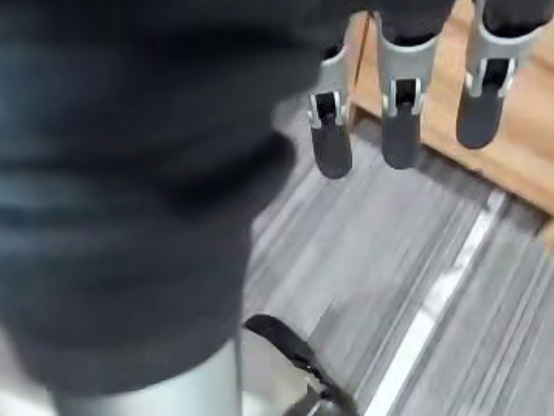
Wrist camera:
Estimate how far from the lens the surface at 210,233 is. 8.4 cm
How far off is the surface at 474,221 from whoever took this picture? 100.0 cm
Which would the camera see as farther away: the surface at 540,339 or the surface at 197,143? the surface at 540,339
Now find how far the surface at 210,233 is from the surface at 197,143. 2.0 cm
dist the surface at 346,270 to the surface at 474,221? 29.9 cm
For this image, determine the depth of the surface at 346,270. 94.5 cm
